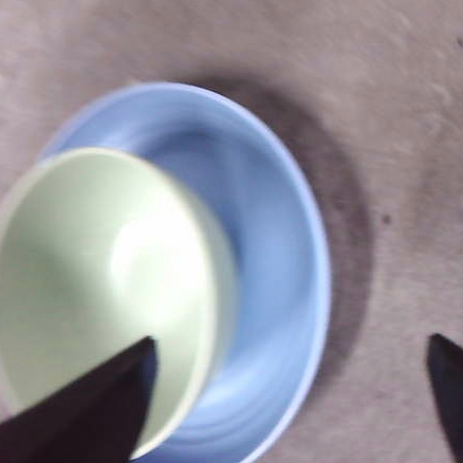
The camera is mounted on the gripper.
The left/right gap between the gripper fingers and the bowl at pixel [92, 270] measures 11.3 centimeters left.
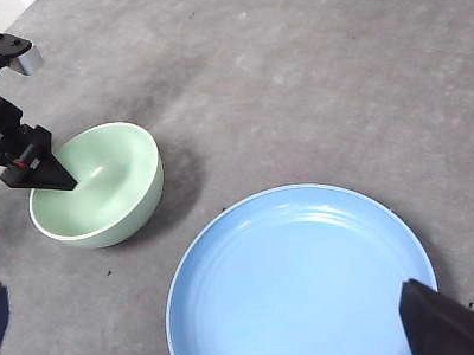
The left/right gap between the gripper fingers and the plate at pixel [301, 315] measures 7.3 centimeters right.
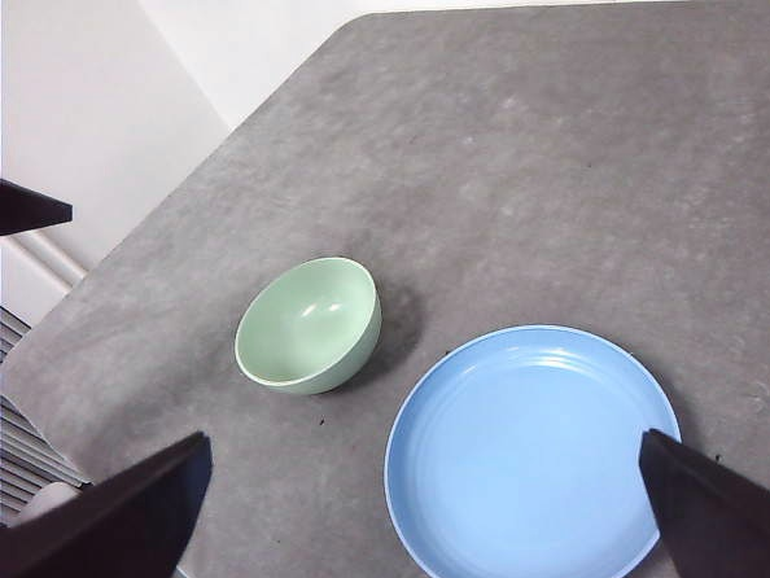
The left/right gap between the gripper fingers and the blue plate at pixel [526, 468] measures 7.0 centimeters right.
